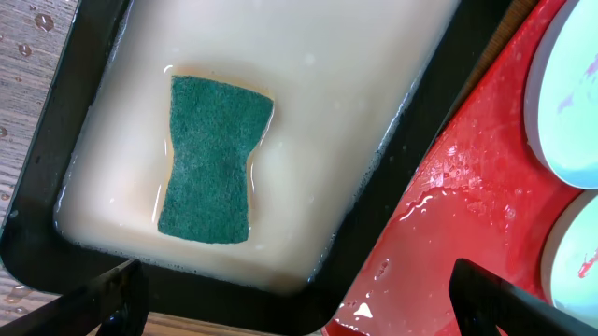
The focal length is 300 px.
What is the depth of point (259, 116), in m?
0.182
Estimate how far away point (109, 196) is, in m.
0.178
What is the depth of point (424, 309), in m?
0.279
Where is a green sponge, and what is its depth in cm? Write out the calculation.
Location: (210, 159)
Endpoints: (193, 240), (224, 83)
Size in pixels = sqrt((224 - 193)^2 + (240 - 83)^2) = 160 px
Physical size ≈ 9.9 cm
Depth = focal length * physical size / size in pixels = 300 * 9.9 / 160 = 18.6 cm
